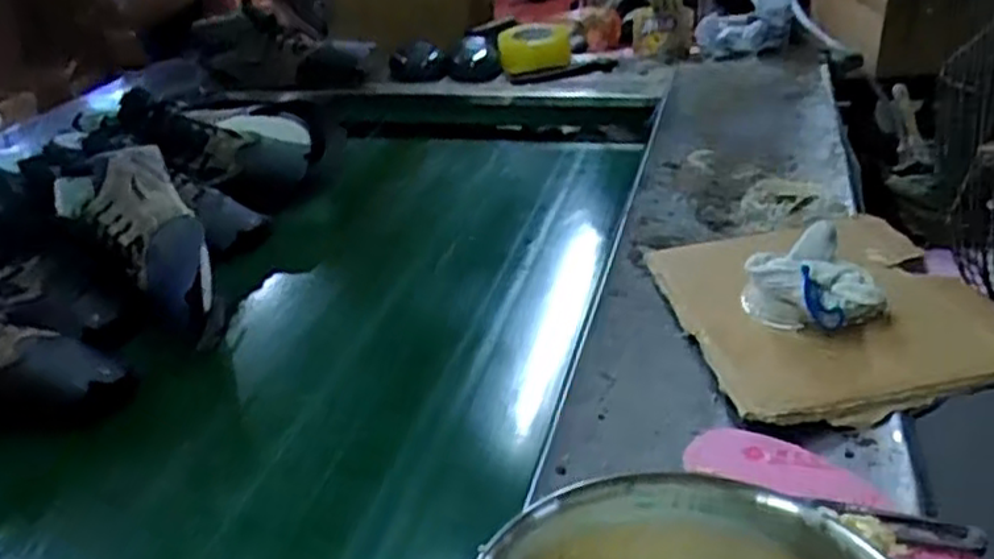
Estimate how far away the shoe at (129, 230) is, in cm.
87.9
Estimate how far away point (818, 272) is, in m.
0.614
